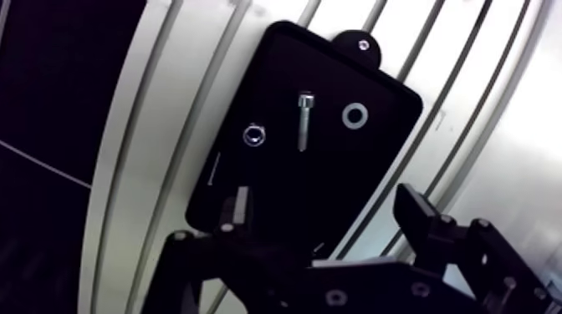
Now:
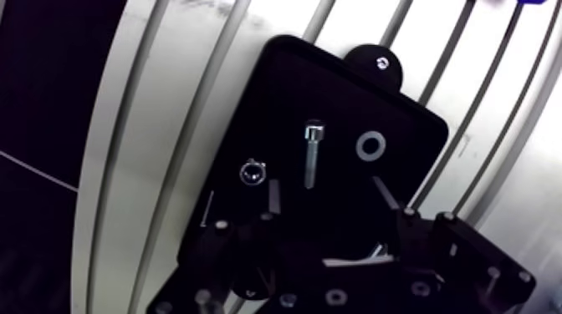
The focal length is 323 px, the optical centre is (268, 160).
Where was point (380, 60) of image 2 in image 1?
[361, 42]
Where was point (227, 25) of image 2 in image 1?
[235, 12]
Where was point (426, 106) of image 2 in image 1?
[404, 83]
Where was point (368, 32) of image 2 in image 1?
[351, 18]
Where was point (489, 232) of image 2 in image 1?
[468, 202]
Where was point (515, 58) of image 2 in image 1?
[486, 44]
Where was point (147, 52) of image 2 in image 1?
[167, 33]
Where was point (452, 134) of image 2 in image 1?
[428, 109]
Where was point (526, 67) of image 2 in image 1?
[497, 52]
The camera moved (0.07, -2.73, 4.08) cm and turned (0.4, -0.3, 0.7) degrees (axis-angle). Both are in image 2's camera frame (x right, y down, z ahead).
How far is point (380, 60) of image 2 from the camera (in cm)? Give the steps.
Match in image 1: (361, 42)
Lens distortion: too large to triangulate
Depth by eye ≈ 19.9 cm
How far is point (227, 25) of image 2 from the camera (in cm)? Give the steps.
Match in image 1: (235, 12)
Lens distortion: too large to triangulate
Depth by eye ≈ 20.0 cm
